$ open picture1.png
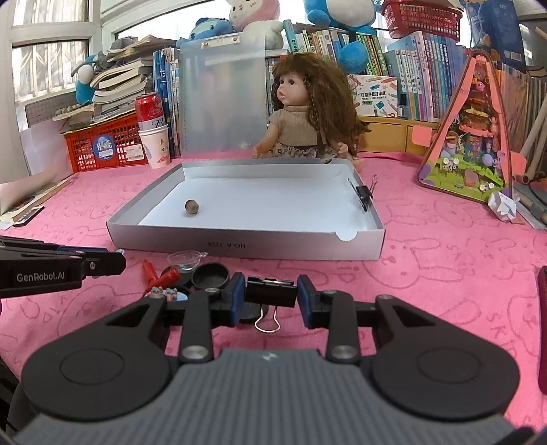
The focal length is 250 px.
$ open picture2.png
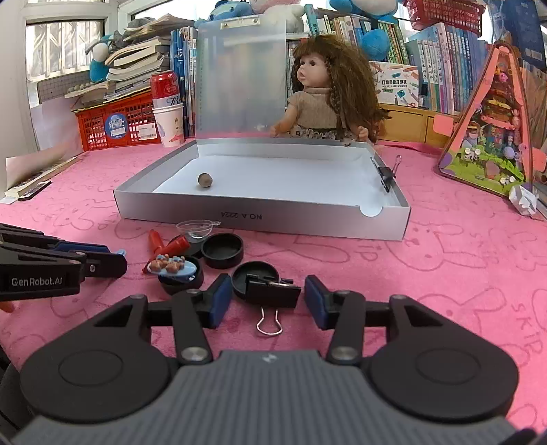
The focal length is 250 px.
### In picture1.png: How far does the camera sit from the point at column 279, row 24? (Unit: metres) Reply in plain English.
Somewhere near 0.503 m.

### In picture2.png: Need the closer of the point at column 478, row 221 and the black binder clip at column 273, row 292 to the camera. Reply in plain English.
Looks like the black binder clip at column 273, row 292.

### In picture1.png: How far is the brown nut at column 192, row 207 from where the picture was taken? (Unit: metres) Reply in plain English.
Estimated at 0.328 m.

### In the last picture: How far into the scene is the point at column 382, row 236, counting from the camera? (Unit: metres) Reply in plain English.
0.215 m or so.

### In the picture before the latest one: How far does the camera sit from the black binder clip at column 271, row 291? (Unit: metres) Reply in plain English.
That's 0.127 m.

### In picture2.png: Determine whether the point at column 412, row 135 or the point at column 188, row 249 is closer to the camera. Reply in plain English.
It's the point at column 188, row 249.

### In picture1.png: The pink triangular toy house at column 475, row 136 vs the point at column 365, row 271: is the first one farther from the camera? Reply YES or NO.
YES

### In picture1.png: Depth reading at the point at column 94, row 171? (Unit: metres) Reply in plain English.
It's 0.646 m away.

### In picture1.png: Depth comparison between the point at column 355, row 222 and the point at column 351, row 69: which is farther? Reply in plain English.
The point at column 351, row 69 is more distant.

